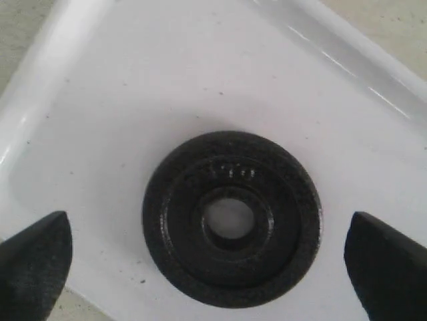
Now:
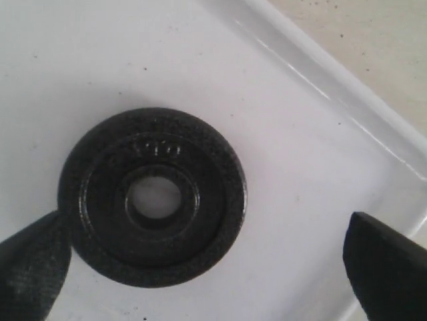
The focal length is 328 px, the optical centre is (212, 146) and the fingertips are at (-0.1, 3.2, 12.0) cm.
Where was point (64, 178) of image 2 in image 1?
[148, 196]
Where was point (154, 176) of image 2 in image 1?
[229, 197]
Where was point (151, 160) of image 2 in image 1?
[226, 182]
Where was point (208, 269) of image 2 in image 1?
[282, 294]
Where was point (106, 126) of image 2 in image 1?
[185, 148]
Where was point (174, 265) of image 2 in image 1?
[248, 288]
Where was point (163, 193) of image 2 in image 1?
[237, 215]
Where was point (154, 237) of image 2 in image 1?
[228, 257]
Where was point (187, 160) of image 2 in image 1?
[261, 184]
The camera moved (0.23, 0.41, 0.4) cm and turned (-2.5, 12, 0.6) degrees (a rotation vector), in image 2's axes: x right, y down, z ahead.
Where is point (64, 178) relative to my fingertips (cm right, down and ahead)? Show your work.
In image 1: (148, 196)
Lens distortion: small, but the shift is too small to rely on once the turn is undone
Estimated depth ≈ 15.4 cm
Right of the camera = (x − centre x) × depth / focal length = (64 − 212) × 15.4 / 328 = -6.9 cm
Down from the camera = (y − centre y) × depth / focal length = (178 − 146) × 15.4 / 328 = 1.5 cm
From the fingertips = (right, down, depth) − fingertips = (-6.9, 1.5, 15.4) − (-0.1, 3.2, 12.0) = (-6.8, -1.7, 3.4) cm
Between the fingers? no
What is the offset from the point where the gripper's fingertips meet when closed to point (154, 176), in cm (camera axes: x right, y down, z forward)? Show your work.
In image 1: (229, 197)
Lens distortion: small
Corrected for the turn = (229, 197) rotated by (2.5, -12, -0.6) degrees = (160, 183)
Parallax in y = 183 − 176 = 7 px, too small to triangulate
Estimated depth ≈ 16.0 cm
Right of the camera = (x − centre x) × depth / focal length = (154 − 212) × 16.0 / 328 = -2.8 cm
Down from the camera = (y − centre y) × depth / focal length = (176 − 146) × 16.0 / 328 = 1.5 cm
From the fingertips = (right, down, depth) − fingertips = (-2.8, 1.5, 16.0) − (-0.1, 3.2, 12.0) = (-2.7, -1.7, 4.0) cm
Between the fingers? no
